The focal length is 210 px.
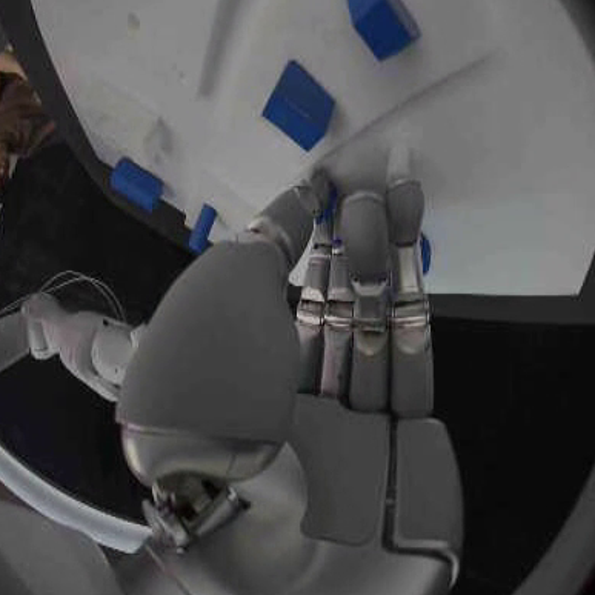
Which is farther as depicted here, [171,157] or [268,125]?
[171,157]

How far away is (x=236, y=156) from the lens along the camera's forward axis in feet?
0.399

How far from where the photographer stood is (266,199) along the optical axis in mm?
157

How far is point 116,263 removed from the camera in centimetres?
51.3

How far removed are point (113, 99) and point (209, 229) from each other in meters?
0.130

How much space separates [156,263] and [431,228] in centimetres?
77.1

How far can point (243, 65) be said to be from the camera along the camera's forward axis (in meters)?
0.061

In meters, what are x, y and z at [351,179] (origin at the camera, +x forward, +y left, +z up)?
(0.110, -0.031, 0.053)

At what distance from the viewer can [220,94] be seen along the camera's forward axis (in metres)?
0.081

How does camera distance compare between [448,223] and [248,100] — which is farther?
[448,223]

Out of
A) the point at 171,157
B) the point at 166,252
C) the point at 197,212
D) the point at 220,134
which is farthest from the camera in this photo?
the point at 166,252

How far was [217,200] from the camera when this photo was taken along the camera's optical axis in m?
0.182

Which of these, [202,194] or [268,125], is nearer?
[268,125]

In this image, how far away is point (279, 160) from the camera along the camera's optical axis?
0.368 feet

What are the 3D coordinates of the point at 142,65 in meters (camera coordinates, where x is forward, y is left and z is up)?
(0.062, 0.081, 0.097)

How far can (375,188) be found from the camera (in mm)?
108

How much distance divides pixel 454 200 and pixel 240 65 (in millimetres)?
117

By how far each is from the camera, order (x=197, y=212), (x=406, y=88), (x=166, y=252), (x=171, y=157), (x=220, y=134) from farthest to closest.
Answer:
(x=166, y=252) > (x=197, y=212) > (x=171, y=157) > (x=220, y=134) > (x=406, y=88)

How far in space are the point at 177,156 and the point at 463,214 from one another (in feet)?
0.692

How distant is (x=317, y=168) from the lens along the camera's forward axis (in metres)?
0.110

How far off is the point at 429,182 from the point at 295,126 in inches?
2.91

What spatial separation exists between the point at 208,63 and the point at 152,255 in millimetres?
715

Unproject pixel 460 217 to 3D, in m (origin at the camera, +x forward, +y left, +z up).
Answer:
(0.098, -0.096, 0.034)
